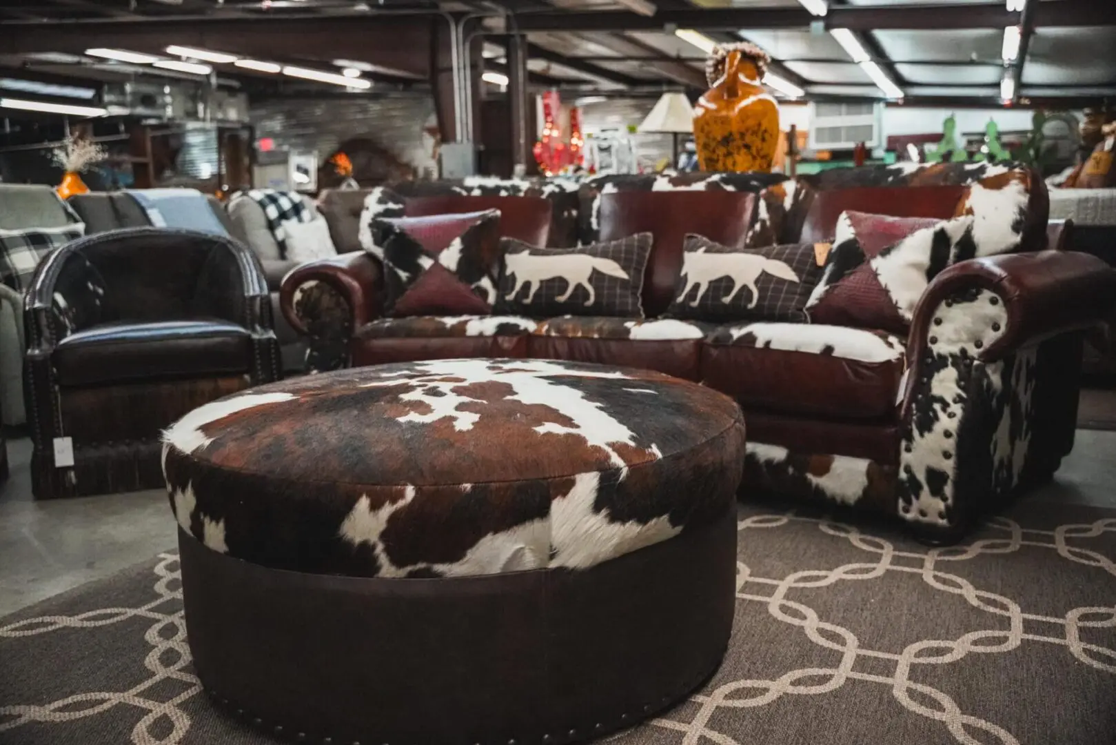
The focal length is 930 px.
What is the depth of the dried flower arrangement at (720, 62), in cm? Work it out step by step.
Edges: (705, 67), (770, 59)
Actual size ~ 23.9 cm
Apparent size = sqrt((770 - 705)**2 + (67 - 59)**2) = 65 px
Depth = focal length * actual size / apparent size = 930 * 23.9 / 65 = 342.0 cm
